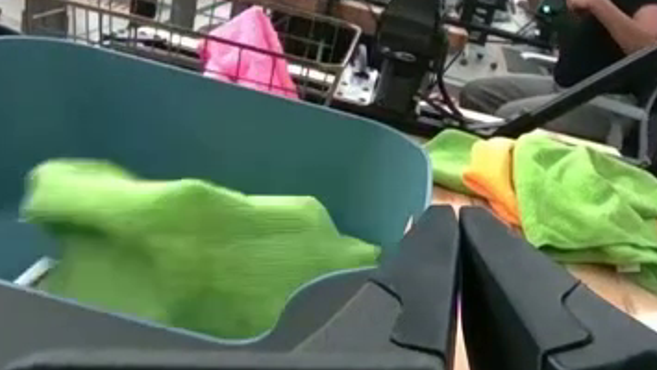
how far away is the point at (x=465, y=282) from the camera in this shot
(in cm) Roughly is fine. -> 9
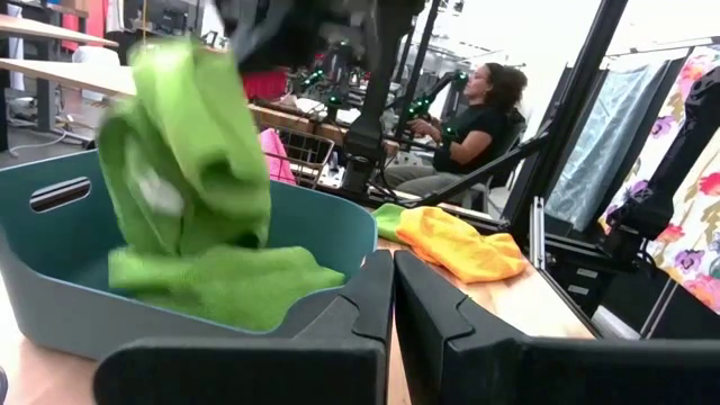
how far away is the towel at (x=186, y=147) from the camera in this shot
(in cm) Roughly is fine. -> 22
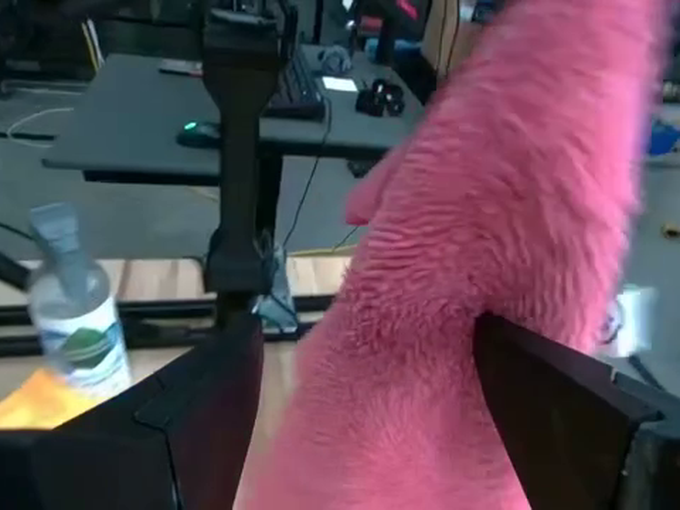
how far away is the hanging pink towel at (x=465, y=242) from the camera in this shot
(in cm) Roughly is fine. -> 11
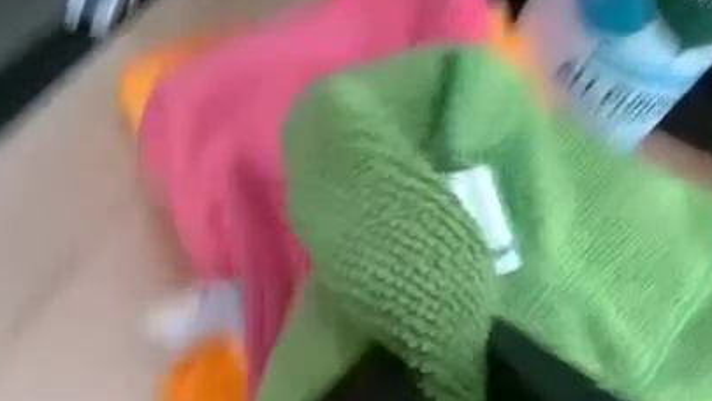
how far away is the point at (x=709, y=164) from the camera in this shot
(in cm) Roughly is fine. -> 32
